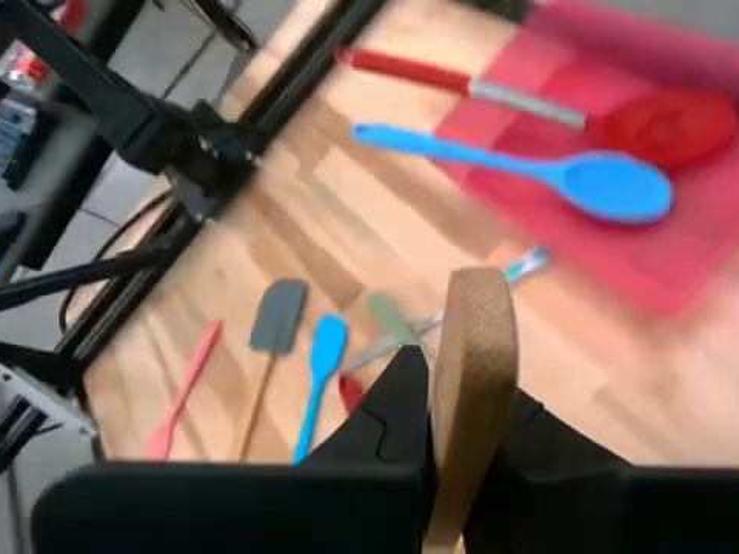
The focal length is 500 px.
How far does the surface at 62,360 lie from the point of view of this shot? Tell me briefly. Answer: Roughly 28.5 inches from the viewpoint.
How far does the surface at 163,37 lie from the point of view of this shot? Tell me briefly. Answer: Roughly 120.5 inches from the viewpoint.
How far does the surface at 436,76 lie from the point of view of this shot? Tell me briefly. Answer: Roughly 17.5 inches from the viewpoint.
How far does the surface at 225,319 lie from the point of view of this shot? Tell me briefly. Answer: Roughly 24.4 inches from the viewpoint.
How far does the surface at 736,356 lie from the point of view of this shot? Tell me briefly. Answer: Roughly 13.0 inches from the viewpoint.
